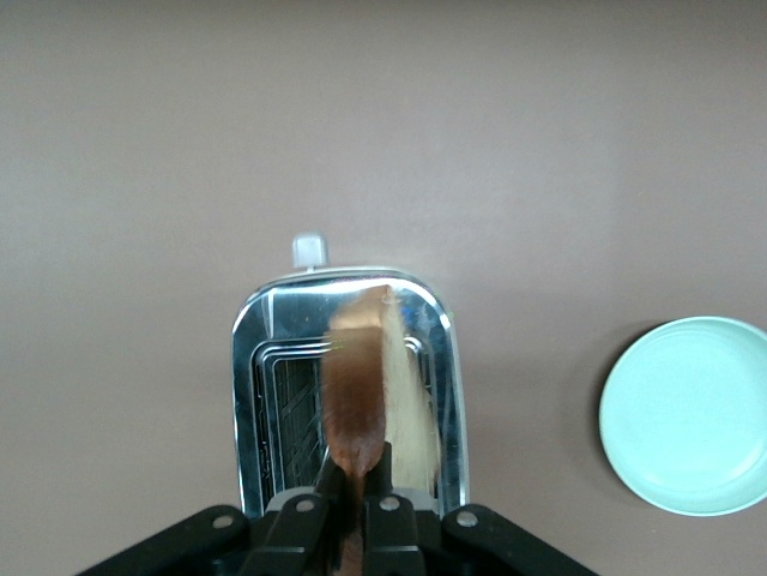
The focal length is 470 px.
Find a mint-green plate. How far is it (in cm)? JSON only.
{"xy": [689, 414], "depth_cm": 46.8}
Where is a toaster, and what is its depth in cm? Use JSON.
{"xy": [254, 396], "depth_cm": 30.4}
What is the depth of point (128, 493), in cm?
50.3
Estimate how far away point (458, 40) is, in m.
0.470
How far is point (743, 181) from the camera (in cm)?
46.3
